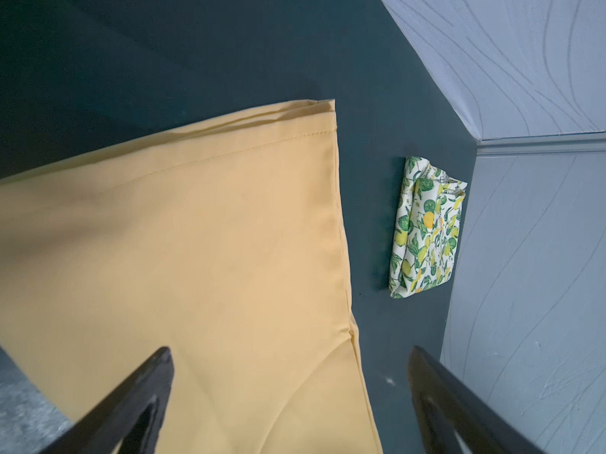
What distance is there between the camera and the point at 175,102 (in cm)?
14.6

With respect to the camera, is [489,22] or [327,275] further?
[489,22]

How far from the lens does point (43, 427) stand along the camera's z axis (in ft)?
0.41

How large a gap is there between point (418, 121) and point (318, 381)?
1.122 ft

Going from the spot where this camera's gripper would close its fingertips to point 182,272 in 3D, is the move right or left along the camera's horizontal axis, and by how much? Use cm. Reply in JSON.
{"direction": "left", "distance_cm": 7.2}

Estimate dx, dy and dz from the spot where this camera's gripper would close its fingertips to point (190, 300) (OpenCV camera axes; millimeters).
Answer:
(-69, -2, 72)

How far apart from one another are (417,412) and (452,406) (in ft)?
0.08

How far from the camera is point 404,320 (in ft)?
1.40

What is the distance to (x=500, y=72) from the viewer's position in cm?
37.0

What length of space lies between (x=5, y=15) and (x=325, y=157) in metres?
0.20

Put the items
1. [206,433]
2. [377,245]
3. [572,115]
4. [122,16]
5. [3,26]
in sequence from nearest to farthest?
[3,26], [122,16], [206,433], [377,245], [572,115]

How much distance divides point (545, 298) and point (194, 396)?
654 millimetres

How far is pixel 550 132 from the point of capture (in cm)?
51.1

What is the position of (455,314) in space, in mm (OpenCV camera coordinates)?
(350, 189, 616)

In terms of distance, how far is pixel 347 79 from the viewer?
249mm

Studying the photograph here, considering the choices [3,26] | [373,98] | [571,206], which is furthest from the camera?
[571,206]

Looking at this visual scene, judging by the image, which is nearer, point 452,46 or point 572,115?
point 452,46

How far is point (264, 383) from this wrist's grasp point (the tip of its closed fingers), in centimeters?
15.3

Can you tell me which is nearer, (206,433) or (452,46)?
(206,433)

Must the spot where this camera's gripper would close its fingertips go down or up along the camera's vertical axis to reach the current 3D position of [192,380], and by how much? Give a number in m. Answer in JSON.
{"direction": "down", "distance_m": 0.053}

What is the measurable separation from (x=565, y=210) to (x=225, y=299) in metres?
0.65

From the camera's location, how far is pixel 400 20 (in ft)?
0.98

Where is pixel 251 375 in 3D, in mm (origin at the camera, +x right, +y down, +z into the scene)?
(-43, 114, 212)

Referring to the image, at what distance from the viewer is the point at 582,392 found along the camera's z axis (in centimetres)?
50.3

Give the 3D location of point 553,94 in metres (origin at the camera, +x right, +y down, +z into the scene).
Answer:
(0.375, -0.187, 0.400)

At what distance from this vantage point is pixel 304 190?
0.22m

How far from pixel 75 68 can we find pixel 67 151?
37 millimetres
